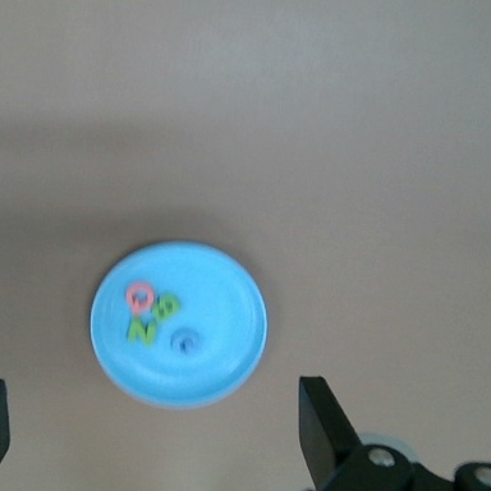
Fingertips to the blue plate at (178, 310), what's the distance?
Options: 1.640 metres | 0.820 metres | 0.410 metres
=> 0.410 metres
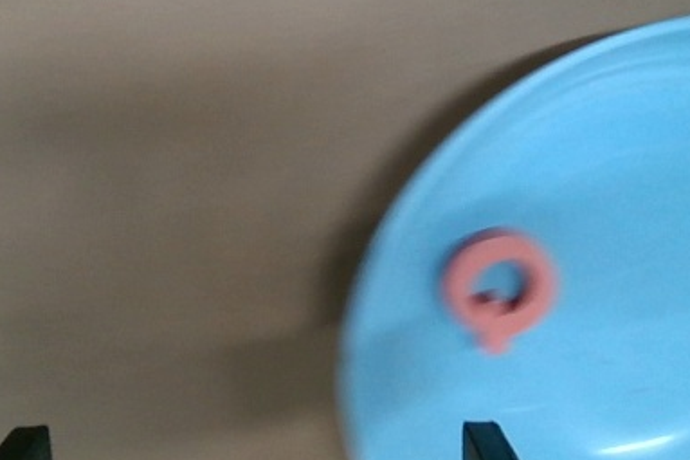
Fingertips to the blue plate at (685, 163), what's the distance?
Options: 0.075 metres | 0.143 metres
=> 0.143 metres
